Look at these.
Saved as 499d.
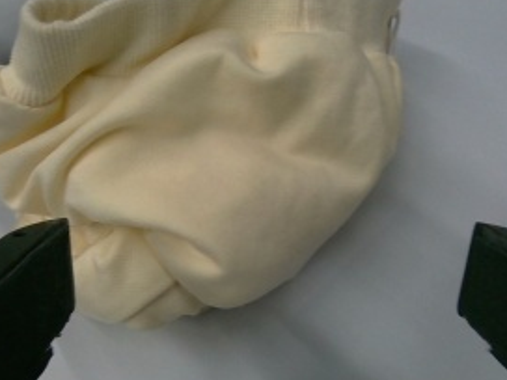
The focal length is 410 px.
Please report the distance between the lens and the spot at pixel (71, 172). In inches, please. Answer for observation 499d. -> Approximately 4.8 in.
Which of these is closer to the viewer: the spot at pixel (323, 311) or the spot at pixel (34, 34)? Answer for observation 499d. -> That would be the spot at pixel (34, 34).
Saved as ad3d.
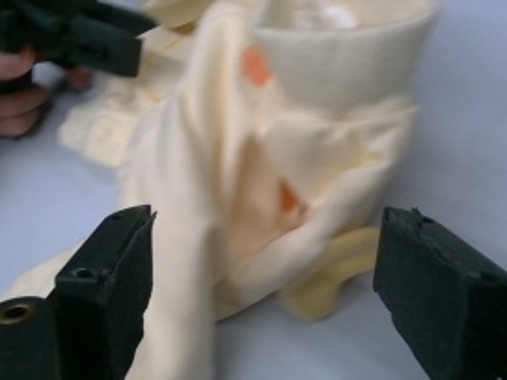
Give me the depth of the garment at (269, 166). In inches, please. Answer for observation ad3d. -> 6.1 in from the camera.
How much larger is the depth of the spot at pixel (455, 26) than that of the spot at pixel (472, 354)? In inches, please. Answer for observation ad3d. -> Approximately 5.4 in.
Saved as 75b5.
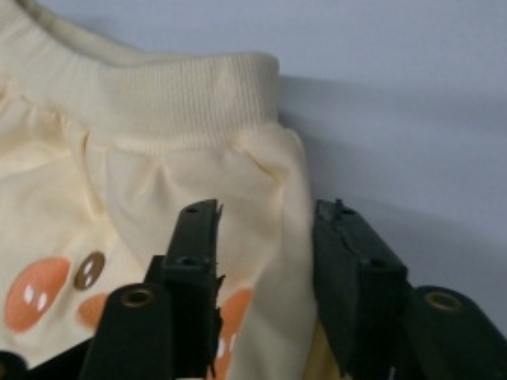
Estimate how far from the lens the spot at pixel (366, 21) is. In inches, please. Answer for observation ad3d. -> 5.7 in from the camera.
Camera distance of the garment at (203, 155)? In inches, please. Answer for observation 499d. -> I'd estimate 5.0 in.
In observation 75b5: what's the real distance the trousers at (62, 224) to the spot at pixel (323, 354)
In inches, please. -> I'd say 4.7 in.
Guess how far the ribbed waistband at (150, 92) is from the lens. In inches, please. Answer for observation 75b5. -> Looks like 5.6 in.
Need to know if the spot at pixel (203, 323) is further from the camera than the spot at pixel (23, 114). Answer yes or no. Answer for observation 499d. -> yes
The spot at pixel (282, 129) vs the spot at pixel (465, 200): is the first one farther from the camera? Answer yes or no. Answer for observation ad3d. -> no
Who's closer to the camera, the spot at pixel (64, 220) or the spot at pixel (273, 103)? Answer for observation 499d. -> The closer one is the spot at pixel (64, 220).
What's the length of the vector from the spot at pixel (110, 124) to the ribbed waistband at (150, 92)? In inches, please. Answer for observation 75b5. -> It's about 1.1 in.
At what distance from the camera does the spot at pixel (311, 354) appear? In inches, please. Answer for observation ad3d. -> 6.0 in from the camera.
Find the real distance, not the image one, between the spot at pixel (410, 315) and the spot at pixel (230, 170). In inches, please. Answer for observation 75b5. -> About 2.7 in apart.
